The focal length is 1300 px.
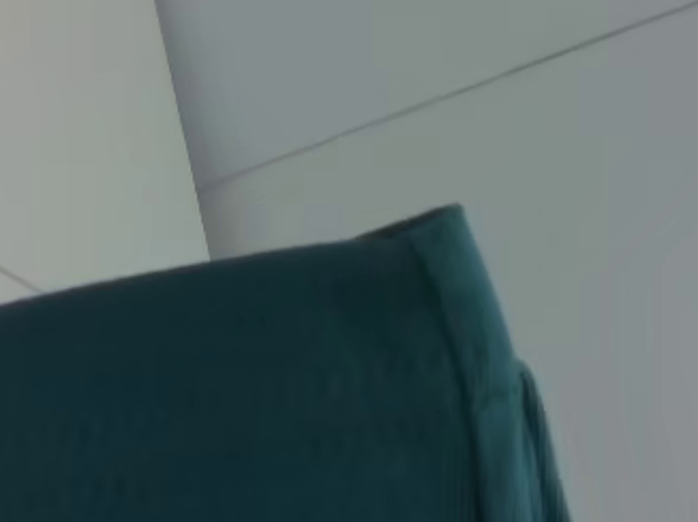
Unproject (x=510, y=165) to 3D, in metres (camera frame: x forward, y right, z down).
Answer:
(0.905, 0.111, -0.066)

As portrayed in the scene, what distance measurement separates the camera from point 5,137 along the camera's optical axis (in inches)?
25.86

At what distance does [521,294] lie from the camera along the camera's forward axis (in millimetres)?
880

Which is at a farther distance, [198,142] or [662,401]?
[198,142]

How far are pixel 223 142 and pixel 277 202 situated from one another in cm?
6.8

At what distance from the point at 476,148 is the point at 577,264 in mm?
110

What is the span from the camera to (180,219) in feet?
2.97

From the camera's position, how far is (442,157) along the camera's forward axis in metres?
0.92

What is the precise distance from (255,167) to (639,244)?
0.28 metres

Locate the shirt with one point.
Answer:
[157, 520]

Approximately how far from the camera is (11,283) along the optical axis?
0.61 metres

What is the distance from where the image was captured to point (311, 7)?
98.4cm

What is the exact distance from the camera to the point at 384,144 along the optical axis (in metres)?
0.94

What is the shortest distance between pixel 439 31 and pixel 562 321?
0.769ft

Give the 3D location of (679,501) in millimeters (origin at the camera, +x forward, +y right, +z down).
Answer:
(817, 202, 148)

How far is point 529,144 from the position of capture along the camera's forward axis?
0.91 metres
